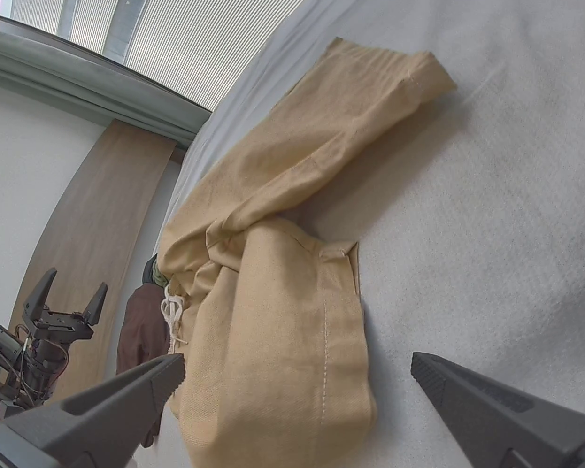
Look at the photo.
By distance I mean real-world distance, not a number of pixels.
The vector from the spot at column 127, row 319 to the spot at column 255, row 263 has a length of 53 cm.
The vector from the spot at column 299, row 145 to the spot at column 393, row 89 has a length of 9 cm.
The vector from the spot at column 389, row 21 to the spot at column 452, row 217 has a length of 22 cm.
The estimated depth of the spot at column 299, row 145 from the camera is 18 cm.
In this image, the spot at column 127, row 319 is behind the spot at column 393, row 89 by roughly 38 cm.
From where the picture was taken, the spot at column 452, row 217 is about 9 cm away.
Relative to the camera, the spot at column 389, row 21 sits at a depth of 18 cm.
